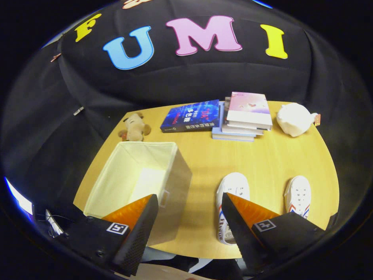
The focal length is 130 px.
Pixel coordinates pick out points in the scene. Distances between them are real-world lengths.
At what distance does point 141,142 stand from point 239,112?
353 millimetres

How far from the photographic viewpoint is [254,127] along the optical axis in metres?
0.40

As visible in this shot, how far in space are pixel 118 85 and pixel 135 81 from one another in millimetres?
151

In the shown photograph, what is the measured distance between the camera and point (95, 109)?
88.6 cm

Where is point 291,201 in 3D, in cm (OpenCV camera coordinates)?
(27.7, 18.3, 21.4)

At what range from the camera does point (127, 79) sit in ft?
2.37

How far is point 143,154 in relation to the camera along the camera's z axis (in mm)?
366

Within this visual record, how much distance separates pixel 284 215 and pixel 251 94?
616mm

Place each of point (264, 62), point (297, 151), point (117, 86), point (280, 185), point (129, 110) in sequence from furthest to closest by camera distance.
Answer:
point (129, 110) > point (117, 86) > point (264, 62) > point (297, 151) > point (280, 185)

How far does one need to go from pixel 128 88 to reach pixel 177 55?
42.1 centimetres

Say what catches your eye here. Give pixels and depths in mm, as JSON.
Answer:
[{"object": "small brown plush toy", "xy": [134, 127], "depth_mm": 593}, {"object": "light wooden table", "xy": [269, 155], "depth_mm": 379}, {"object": "dark blue book", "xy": [190, 116], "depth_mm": 549}, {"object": "white plush toy", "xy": [295, 119], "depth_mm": 346}, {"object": "cream fabric storage box", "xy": [140, 177], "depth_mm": 443}]

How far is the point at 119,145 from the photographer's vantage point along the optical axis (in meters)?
0.35

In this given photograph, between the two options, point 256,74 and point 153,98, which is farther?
point 153,98

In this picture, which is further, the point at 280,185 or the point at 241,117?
the point at 241,117

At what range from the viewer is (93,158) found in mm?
906

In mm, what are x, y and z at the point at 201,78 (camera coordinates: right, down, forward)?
(85, -414, 677)

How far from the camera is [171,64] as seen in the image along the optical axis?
0.63 m

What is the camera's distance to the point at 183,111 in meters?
0.61
